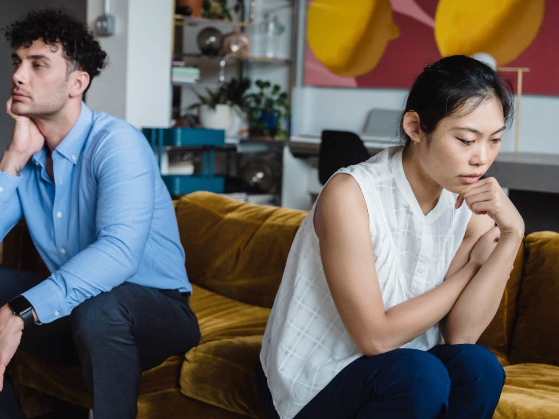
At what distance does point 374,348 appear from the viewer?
4.40 ft

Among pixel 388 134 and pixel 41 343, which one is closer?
pixel 41 343

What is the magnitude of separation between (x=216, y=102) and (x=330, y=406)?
4.11m

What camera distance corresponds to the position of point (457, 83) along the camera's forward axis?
1337 mm

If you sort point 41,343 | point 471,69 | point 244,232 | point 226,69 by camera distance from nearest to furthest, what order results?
point 471,69 < point 41,343 < point 244,232 < point 226,69

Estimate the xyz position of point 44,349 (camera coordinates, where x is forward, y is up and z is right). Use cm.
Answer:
(180, -33, -55)

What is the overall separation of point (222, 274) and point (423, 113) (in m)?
1.16

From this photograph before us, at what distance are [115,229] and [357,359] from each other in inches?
24.4

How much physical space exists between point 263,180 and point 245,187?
352 mm

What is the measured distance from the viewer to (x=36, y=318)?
5.23ft

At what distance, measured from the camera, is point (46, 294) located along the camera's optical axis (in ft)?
5.22

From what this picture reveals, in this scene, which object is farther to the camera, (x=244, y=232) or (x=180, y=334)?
(x=244, y=232)

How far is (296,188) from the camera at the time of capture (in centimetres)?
515

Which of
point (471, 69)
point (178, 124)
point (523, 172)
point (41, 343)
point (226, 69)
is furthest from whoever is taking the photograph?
point (226, 69)

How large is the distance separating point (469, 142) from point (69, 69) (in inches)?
41.0

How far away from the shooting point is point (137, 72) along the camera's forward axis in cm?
435

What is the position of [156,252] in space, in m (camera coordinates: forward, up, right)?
(1.87, -0.10, -0.30)

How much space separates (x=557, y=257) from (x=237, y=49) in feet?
12.1

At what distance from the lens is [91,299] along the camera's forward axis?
163 cm

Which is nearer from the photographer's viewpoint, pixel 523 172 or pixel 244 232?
pixel 244 232

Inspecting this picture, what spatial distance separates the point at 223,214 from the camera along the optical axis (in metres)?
2.45

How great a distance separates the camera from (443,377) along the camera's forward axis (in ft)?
4.24

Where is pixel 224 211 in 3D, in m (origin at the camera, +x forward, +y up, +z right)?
(2.46, -0.01, -0.17)
